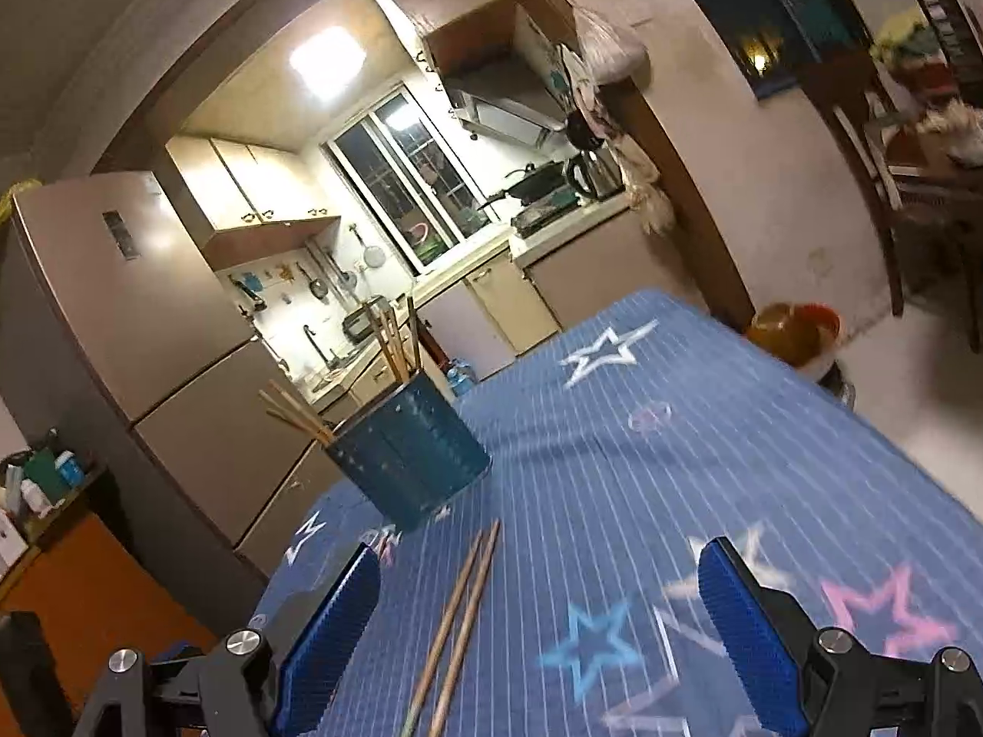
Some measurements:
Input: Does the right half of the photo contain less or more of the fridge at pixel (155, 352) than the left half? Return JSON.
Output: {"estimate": "less"}
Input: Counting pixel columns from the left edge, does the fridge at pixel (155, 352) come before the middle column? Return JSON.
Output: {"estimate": "yes"}
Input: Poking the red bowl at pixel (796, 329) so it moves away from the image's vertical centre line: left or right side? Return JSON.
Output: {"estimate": "left"}
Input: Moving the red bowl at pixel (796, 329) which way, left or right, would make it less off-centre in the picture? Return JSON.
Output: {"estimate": "left"}
